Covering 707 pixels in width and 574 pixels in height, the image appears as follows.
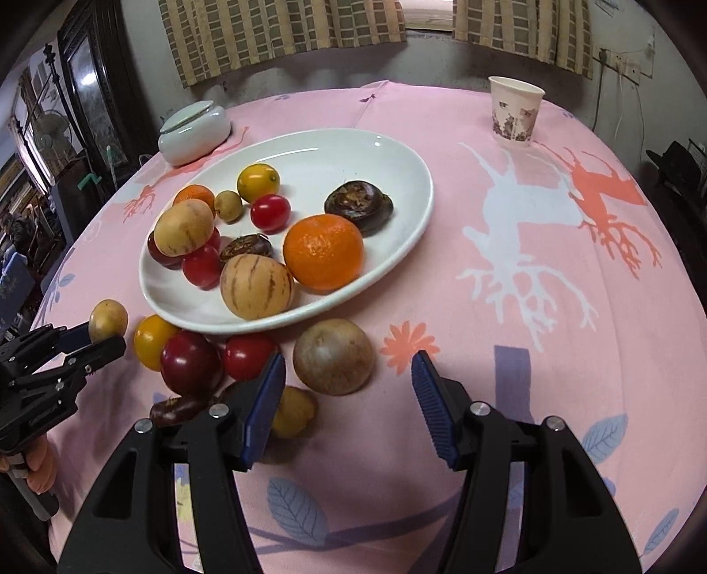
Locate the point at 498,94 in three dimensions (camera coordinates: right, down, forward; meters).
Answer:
(0.173, -0.227, 0.222)

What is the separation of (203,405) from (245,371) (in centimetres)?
3.0

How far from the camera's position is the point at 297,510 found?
0.337 feet

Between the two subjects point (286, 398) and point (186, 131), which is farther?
point (186, 131)

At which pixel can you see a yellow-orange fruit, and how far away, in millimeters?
(152, 340), 139 millimeters

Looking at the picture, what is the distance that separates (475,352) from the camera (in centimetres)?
14.0

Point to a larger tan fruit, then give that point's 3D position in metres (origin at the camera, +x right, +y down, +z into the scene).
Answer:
(334, 356), at (-0.007, 0.032, 0.124)

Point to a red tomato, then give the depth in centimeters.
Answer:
(248, 356), 13.4 centimeters

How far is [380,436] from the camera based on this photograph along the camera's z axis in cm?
12.3

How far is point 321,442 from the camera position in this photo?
12.4 centimetres

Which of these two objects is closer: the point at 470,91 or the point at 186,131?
the point at 186,131

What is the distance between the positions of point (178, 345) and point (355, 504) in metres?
0.126

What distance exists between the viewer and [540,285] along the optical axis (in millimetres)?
153

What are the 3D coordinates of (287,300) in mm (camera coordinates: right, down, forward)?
(-32, 6, 138)

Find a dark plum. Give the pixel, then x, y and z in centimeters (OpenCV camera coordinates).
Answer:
(191,368), at (-8.6, 4.4, 12.5)

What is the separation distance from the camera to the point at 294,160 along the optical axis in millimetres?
271

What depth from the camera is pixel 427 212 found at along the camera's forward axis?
15.8 cm

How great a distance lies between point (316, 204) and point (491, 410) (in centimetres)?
20.4

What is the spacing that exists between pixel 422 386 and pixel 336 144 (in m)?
0.256

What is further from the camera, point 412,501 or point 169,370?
point 169,370

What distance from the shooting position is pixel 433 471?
0.107 m
